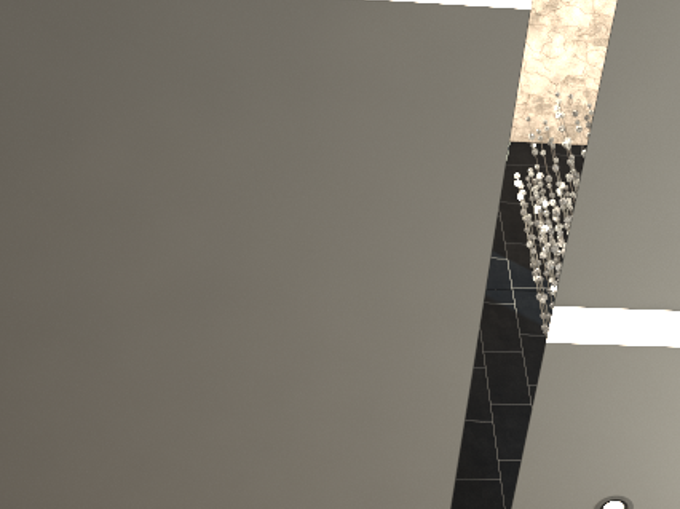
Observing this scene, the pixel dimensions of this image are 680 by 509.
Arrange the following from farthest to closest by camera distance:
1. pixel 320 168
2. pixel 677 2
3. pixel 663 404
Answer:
pixel 663 404
pixel 320 168
pixel 677 2

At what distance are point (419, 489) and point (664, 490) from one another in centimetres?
119

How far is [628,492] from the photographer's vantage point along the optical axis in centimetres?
646

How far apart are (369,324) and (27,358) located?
1.44 metres

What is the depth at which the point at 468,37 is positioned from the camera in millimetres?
5014

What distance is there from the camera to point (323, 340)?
585 centimetres

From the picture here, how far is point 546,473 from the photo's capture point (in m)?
6.37

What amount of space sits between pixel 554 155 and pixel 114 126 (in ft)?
5.35

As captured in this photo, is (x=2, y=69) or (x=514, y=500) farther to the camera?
(x=514, y=500)

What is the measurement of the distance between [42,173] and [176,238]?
551mm

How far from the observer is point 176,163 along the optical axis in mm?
5315

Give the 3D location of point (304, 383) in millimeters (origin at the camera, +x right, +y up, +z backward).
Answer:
(-157, -562, -5999)

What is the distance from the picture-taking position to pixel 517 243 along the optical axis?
18.2 feet

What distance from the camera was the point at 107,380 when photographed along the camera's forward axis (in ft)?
19.6

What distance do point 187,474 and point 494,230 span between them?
1.90 metres

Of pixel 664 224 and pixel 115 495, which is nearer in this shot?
pixel 664 224

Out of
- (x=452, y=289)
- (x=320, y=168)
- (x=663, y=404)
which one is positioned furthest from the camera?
(x=663, y=404)

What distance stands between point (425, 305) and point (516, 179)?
70cm

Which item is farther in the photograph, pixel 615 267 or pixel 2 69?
pixel 615 267

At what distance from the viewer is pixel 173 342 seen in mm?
5845

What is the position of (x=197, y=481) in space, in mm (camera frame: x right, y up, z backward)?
(-664, -1047, -6357)

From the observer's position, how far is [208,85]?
5.12m

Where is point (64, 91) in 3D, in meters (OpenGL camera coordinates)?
(-0.97, 0.55, -5.13)
